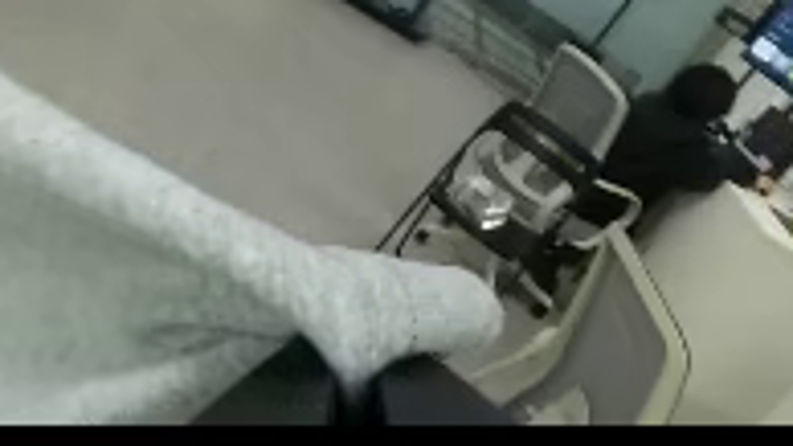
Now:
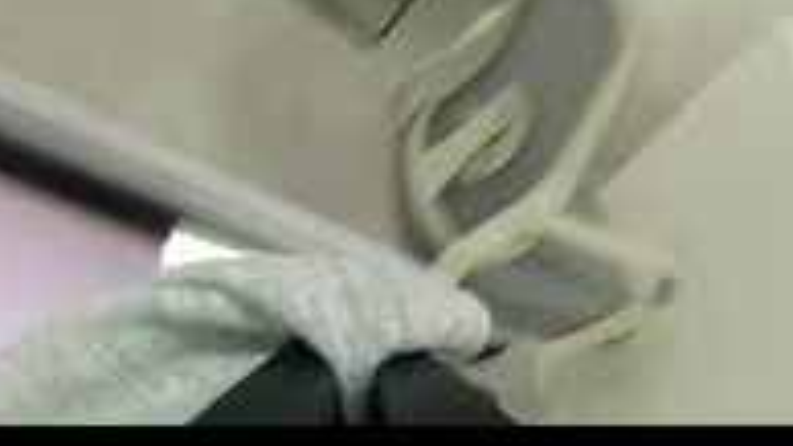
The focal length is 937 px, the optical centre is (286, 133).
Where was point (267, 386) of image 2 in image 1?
on the gripper
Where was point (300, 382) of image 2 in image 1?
on the gripper
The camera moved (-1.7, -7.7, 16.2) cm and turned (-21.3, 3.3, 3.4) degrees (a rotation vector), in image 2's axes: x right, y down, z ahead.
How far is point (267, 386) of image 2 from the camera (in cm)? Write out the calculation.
Same point in image 1: it moves with the camera, so can't triangulate
Depth by eye ~ 12.4 cm
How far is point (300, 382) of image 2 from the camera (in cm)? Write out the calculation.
Same point in image 1: it moves with the camera, so can't triangulate
Depth by eye ~ 12.8 cm
